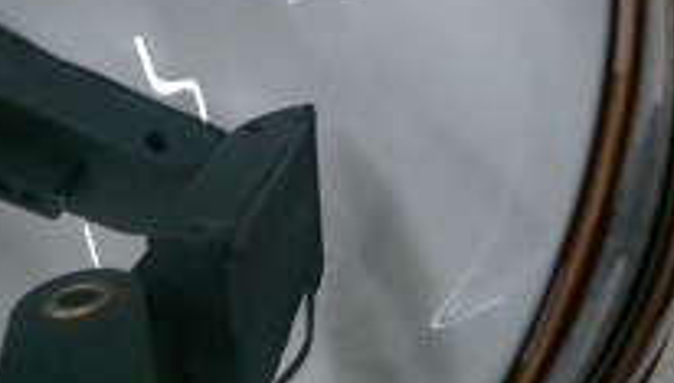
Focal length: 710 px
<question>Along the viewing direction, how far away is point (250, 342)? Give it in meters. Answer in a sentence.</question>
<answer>In camera coordinates, point (250, 342) has a depth of 0.072 m.</answer>
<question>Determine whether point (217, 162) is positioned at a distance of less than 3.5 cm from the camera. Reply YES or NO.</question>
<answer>NO</answer>
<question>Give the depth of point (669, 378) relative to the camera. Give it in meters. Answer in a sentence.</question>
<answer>The camera sees point (669, 378) at a depth of 0.151 m.</answer>
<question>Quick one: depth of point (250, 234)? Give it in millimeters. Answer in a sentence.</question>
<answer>In camera coordinates, point (250, 234) has a depth of 70 mm.</answer>
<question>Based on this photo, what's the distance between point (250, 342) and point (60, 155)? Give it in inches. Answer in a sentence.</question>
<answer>The straight-line distance between point (250, 342) and point (60, 155) is 1.1 in.</answer>
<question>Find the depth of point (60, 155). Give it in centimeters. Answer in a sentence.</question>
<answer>Point (60, 155) has a depth from the camera of 7.9 cm.</answer>
